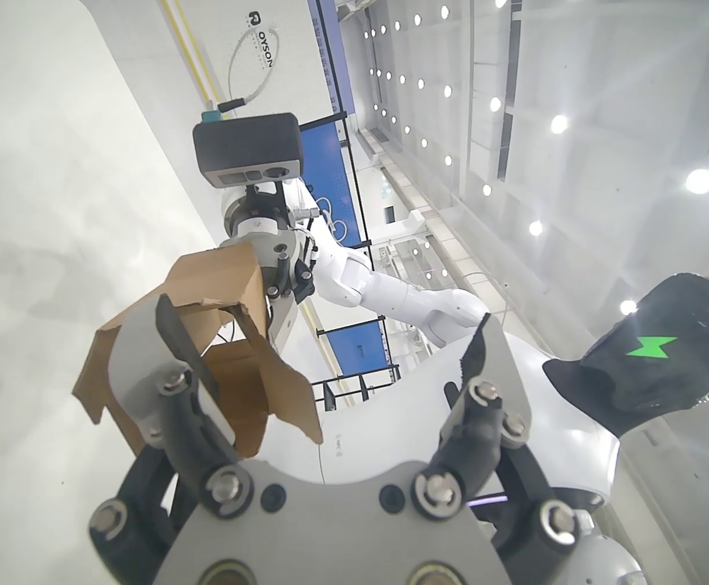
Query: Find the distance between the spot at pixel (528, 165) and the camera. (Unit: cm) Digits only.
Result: 423.4
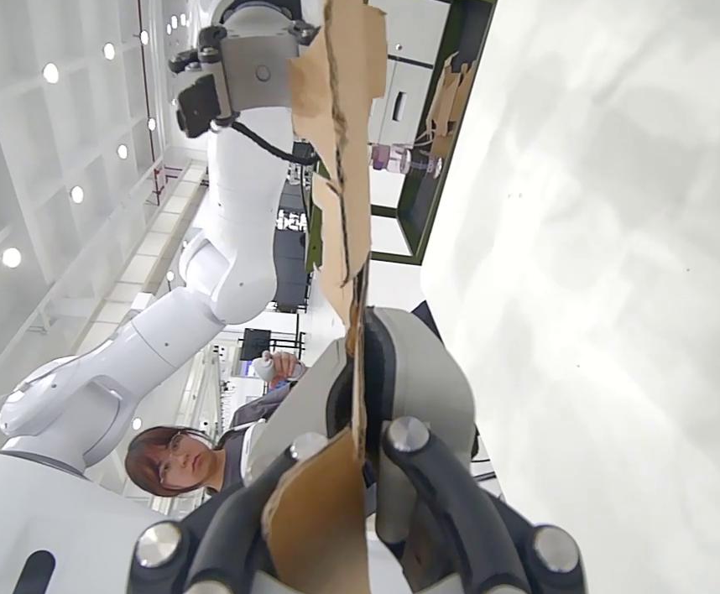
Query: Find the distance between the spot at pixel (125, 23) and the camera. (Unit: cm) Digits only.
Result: 601.1
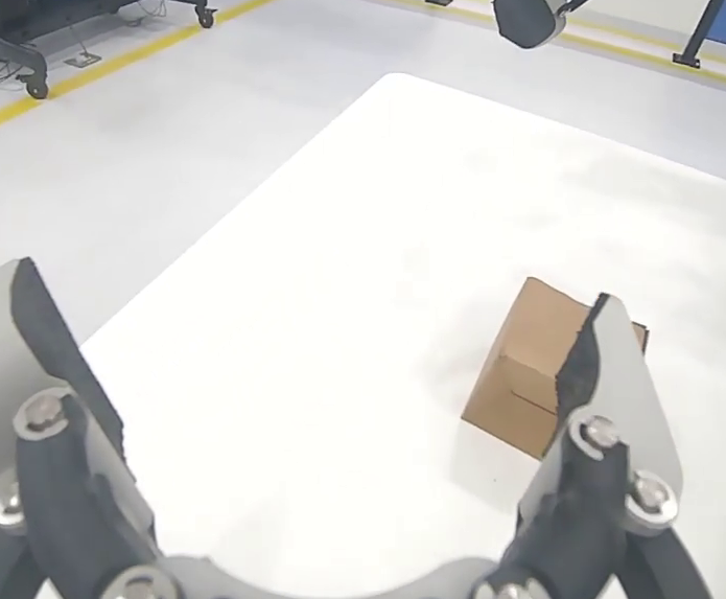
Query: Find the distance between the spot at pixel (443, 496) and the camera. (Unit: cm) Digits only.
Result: 32.5
